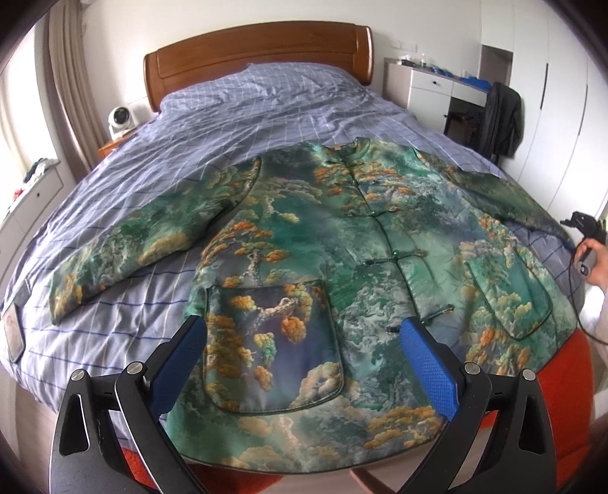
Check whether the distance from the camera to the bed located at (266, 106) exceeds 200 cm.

Nope

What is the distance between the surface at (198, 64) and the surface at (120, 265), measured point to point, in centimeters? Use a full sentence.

A straight line from the surface at (198, 64) to the surface at (120, 265) would be 178.6 cm long.

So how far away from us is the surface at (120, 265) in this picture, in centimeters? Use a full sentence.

The range from the camera to the surface at (120, 265) is 27.9 cm.

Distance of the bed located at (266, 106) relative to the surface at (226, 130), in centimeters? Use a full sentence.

As the crow flies, the surface at (226, 130) to the bed located at (266, 106) is 38.3 cm.

